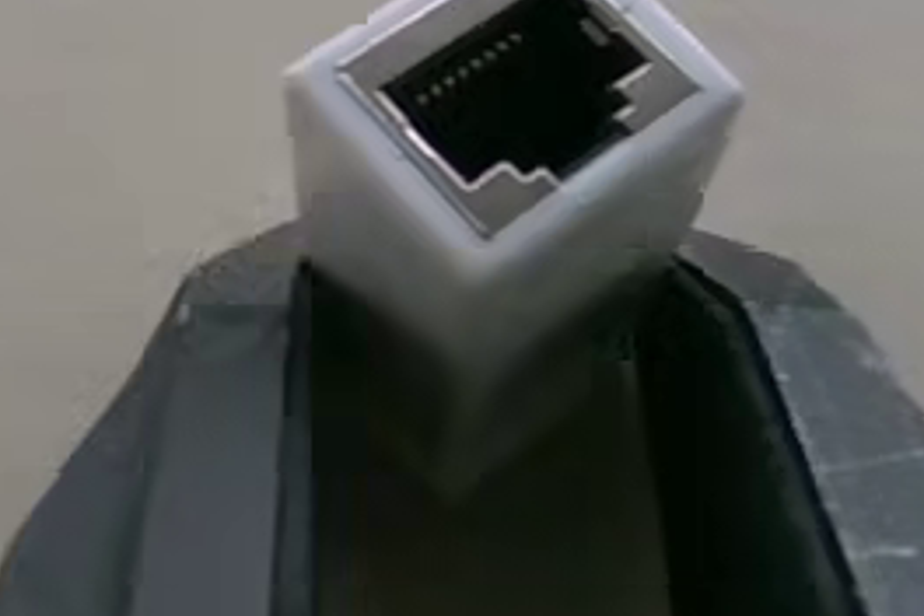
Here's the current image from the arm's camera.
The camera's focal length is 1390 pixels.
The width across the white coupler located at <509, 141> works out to 1.0 inches.
